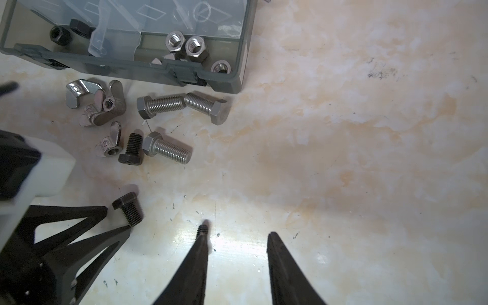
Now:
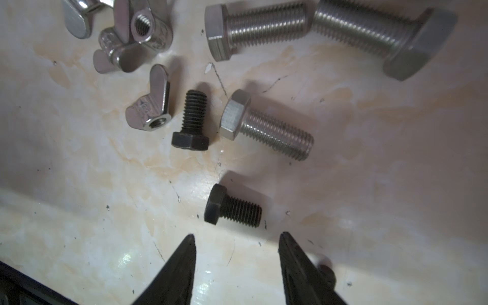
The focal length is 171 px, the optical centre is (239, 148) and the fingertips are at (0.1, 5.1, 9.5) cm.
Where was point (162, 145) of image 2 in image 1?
[116, 166]
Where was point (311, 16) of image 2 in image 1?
[183, 100]
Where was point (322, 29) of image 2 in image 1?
[189, 105]
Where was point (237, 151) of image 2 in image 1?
[158, 164]
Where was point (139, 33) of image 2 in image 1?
[107, 107]
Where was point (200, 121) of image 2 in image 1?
[136, 148]
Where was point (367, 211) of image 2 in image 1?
[220, 188]
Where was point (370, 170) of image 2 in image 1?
[219, 166]
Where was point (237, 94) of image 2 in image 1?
[152, 133]
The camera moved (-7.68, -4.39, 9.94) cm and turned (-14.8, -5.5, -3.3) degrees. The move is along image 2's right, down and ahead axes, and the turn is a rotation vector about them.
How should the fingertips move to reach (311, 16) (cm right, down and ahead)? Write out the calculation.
In image 1: (183, 100)
Lens distortion: small
With the camera's turn undone = (183, 100) rotated by (14.8, 5.5, 3.3) degrees = (200, 46)
Shift in x = 200 − 311 = -111 px
Pixels from centre = 200 − 239 = -39 px
Depth = (focal length × move right − pixels from centre × move ahead) / shift = (171 × (-7.68) − (-39) × 9.94) / (-111) = (-1313.28 − (-387.66)) / (-111) = -925.62 / (-111) = 8.3 cm
Right of the camera ≈ 3.5 cm
Down from the camera ≈ -6.0 cm
Offset = (right, down, depth) − fingertips = (3.5, -6.0, 8.3) − (0.1, 5.1, 9.5) = (3.4, -11.1, -1.2) cm
Would the fingertips close on that exact spot? no
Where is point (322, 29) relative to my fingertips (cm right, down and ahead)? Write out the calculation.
In image 1: (189, 105)
Lens distortion: small
With the camera's turn undone = (189, 105) rotated by (14.8, 5.5, 3.3) degrees = (206, 53)
Shift in x = 206 − 322 = -116 px
Pixels from centre = 206 − 239 = -33 px
Depth = (focal length × move right − pixels from centre × move ahead) / shift = (171 × (-7.68) − (-33) × 9.94) / (-116) = (-1313.28 − (-328.02)) / (-116) = -985.26 / (-116) = 8.5 cm
Right of the camera ≈ 4.2 cm
Down from the camera ≈ -5.5 cm
Offset = (right, down, depth) − fingertips = (4.2, -5.5, 8.5) − (0.1, 5.1, 9.5) = (4.1, -10.6, -1.0) cm
Would the fingertips close on that exact spot? no
